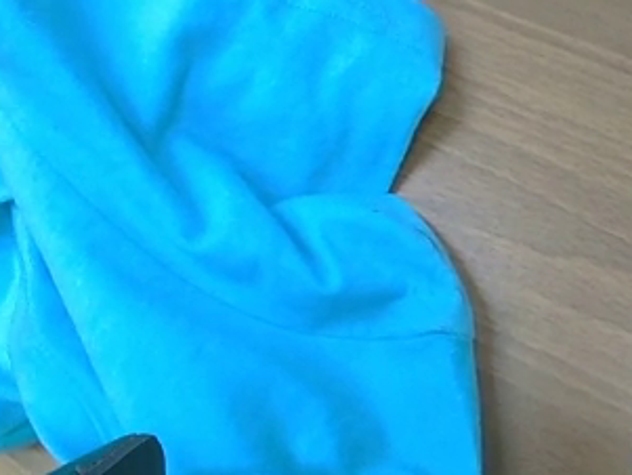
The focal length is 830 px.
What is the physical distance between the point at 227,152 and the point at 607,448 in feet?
0.504

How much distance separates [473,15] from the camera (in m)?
0.296

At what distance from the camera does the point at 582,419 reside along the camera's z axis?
25.0cm

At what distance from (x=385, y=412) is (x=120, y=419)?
0.078 metres

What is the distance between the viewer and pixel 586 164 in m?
0.269

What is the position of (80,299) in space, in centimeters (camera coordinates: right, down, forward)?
(-6.6, 1.8, 24.7)

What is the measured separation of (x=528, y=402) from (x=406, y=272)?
58mm

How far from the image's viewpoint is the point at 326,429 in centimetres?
24.9

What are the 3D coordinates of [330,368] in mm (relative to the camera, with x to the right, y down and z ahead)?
(5, 41, 260)

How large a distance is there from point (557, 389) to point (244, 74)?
140 mm

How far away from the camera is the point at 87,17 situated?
26.3cm

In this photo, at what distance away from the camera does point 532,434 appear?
25.5 cm

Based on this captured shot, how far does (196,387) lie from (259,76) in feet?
0.324

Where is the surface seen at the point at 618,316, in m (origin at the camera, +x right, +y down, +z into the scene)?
(0.096, 0.025, 0.254)

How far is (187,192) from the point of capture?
261 millimetres

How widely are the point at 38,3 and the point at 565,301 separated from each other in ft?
0.585

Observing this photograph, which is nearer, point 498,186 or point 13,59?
point 13,59

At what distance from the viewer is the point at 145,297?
24.8 centimetres

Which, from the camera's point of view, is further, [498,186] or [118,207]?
[498,186]

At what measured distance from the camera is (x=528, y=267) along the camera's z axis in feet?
0.880
